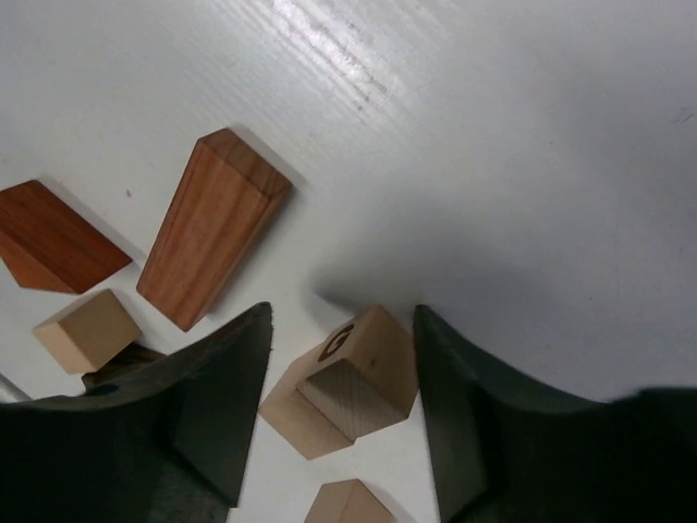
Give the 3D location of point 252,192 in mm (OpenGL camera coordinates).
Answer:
(-33, 21, -133)

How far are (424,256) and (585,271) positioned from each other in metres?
0.046

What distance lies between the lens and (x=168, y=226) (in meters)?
0.156

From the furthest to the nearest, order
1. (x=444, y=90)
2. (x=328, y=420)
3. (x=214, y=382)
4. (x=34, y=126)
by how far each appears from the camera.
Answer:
(x=34, y=126), (x=328, y=420), (x=444, y=90), (x=214, y=382)

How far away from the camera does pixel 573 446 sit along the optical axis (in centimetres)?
4.3

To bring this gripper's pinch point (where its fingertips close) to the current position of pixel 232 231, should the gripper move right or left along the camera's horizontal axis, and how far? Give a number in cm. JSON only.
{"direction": "left", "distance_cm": 3.7}

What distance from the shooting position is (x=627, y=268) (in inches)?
4.53

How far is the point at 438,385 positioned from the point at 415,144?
0.065 meters

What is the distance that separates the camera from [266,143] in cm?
13.8

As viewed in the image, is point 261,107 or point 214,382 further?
point 261,107

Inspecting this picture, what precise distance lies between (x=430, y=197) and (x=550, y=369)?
71 mm

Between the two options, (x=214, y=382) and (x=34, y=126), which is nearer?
(x=214, y=382)

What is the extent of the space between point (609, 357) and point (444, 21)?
0.108 m

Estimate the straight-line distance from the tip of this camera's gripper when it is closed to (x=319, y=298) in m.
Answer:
0.018

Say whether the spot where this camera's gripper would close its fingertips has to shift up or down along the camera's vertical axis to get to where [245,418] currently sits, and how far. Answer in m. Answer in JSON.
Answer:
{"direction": "down", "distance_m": 0.024}

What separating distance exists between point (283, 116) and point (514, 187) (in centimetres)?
7.1

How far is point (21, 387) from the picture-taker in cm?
34.6

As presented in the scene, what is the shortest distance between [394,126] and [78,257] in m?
0.151

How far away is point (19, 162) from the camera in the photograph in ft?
0.634

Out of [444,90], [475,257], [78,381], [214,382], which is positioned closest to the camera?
[214,382]

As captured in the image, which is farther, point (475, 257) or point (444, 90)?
point (475, 257)

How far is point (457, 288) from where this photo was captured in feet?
0.455

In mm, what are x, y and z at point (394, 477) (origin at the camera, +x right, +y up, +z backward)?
(18, -107, -208)

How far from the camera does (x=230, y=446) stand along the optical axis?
0.100 metres

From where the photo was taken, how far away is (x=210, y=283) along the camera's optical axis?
16.3cm

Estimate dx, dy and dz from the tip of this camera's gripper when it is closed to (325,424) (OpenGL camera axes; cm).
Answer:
(-0.6, -4.1, -0.5)

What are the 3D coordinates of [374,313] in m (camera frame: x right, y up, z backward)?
(0.006, -0.019, -0.151)
